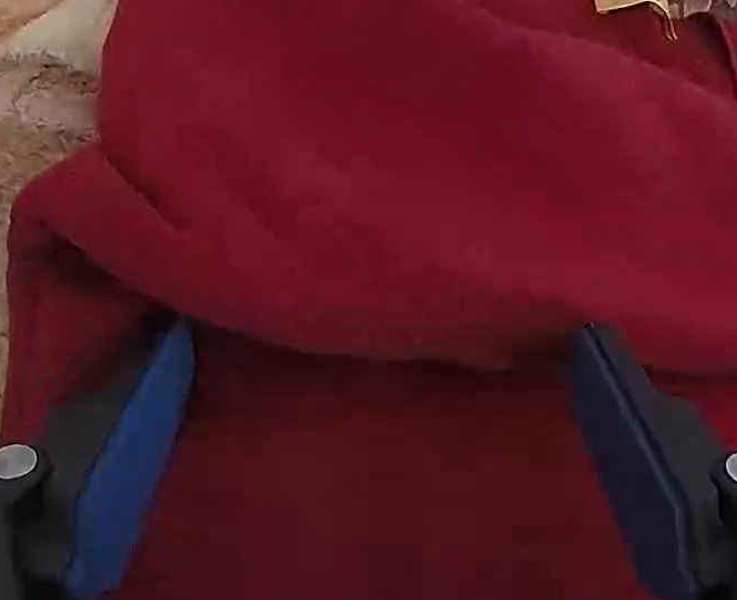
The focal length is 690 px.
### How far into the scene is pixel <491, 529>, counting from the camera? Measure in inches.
approximately 4.6 in

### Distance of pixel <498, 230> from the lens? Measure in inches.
approximately 5.3 in

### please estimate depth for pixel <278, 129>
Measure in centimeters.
approximately 13.1 cm

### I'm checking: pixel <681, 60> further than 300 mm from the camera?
no

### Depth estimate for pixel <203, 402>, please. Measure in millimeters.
approximately 118 mm

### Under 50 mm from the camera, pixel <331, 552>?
no

